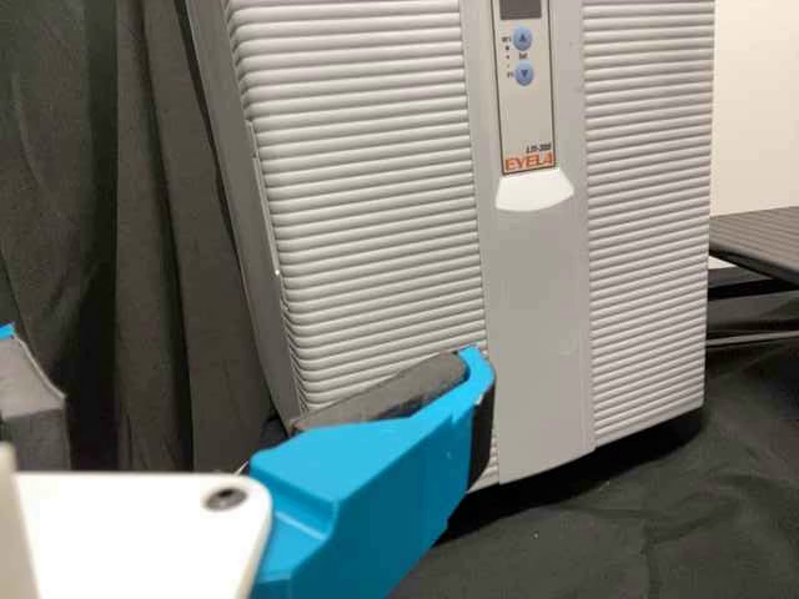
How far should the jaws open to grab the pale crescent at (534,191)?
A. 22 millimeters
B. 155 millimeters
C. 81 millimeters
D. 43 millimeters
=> A. 22 millimeters
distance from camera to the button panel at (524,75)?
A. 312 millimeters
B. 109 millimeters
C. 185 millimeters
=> A. 312 millimeters
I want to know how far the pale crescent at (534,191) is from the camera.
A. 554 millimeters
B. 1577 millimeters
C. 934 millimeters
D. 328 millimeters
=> D. 328 millimeters
